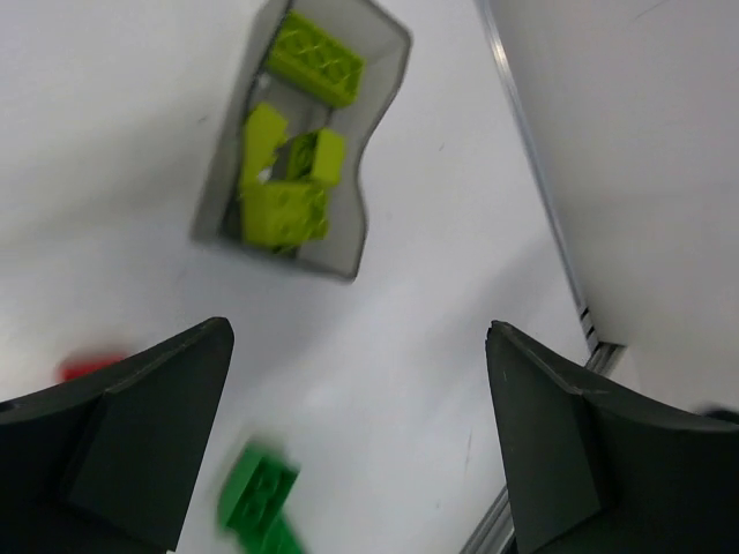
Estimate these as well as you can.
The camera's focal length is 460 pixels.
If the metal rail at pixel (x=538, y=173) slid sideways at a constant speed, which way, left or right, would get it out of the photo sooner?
right
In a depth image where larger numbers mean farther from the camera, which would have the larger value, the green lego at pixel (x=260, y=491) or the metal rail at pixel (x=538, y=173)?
the metal rail
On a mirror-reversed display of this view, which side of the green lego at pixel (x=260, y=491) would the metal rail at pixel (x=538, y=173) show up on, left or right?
left
